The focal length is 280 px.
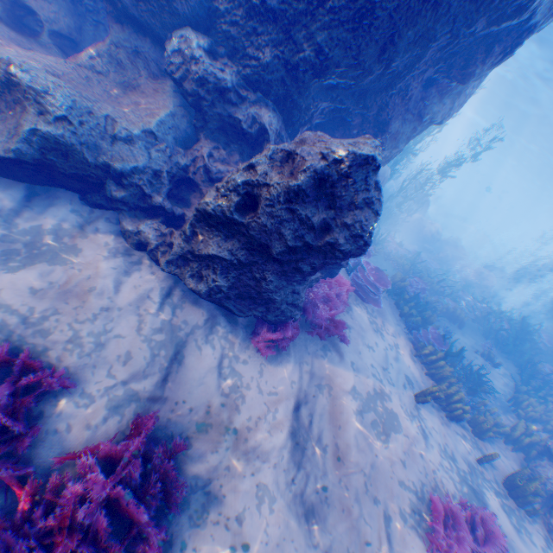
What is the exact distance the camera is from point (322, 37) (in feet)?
15.3

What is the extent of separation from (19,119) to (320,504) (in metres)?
7.97

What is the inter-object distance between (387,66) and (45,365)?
749cm

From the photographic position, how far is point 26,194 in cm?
526

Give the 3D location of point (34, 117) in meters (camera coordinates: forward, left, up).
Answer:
(4.35, 3.80, 2.49)

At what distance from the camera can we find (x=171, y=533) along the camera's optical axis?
3428 millimetres

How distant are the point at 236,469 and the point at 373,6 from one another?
733cm

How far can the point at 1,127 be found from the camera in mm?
4656

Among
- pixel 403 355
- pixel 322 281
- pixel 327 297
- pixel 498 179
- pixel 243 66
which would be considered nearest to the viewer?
pixel 243 66

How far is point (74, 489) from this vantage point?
289 centimetres

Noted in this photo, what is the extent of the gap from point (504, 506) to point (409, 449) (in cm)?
303

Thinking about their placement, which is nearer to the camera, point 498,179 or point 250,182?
point 250,182

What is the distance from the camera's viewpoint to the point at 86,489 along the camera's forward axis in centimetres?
327

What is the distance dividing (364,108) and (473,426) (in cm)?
930

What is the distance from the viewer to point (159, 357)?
461cm

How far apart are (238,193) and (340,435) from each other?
4.92 meters

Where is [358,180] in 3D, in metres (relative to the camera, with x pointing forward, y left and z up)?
(3.92, -1.16, 1.37)

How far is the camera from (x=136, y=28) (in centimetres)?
561

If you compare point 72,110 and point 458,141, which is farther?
point 458,141

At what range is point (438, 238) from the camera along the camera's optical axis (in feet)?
72.0

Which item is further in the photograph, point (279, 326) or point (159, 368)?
point (279, 326)

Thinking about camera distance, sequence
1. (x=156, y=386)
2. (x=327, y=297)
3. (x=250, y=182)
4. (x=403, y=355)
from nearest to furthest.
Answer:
(x=250, y=182) → (x=156, y=386) → (x=327, y=297) → (x=403, y=355)

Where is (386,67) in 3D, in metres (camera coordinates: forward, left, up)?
(5.21, -2.07, 3.93)
